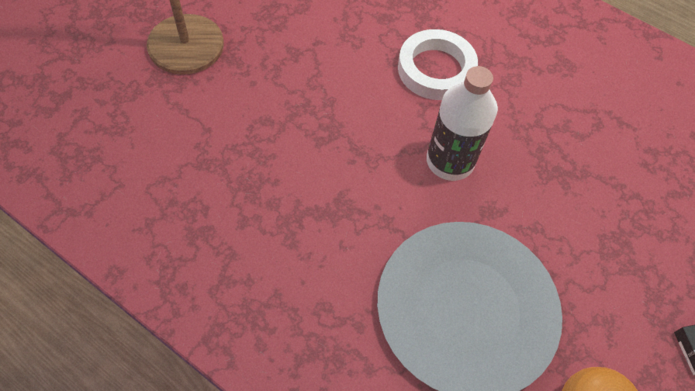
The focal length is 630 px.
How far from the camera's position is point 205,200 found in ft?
2.62

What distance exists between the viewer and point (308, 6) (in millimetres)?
972

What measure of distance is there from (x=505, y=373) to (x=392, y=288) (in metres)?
0.16

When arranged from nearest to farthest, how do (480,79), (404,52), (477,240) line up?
(480,79), (477,240), (404,52)

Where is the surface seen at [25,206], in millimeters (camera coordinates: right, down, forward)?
(-402, 14, 784)

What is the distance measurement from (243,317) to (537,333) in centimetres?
33.8

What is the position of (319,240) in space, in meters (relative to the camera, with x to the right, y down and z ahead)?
(-0.035, 0.055, 0.779)

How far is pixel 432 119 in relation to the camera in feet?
2.88

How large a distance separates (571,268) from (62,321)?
1.33 metres

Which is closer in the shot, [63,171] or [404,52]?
[63,171]

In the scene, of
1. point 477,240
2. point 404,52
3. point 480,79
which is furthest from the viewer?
point 404,52

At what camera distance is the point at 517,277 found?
75.7 centimetres

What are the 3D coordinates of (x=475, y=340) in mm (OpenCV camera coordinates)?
(147, 166, 721)

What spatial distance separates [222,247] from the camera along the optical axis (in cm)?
76.8

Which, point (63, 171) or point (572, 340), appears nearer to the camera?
point (572, 340)

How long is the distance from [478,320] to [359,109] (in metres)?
0.33

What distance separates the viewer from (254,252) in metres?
0.77

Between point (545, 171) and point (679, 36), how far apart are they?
1.71 m

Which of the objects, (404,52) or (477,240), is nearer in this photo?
(477,240)

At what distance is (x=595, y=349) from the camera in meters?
0.73

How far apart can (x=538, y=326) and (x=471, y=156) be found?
0.715ft

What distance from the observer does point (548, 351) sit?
708 millimetres

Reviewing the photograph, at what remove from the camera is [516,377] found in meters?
0.69
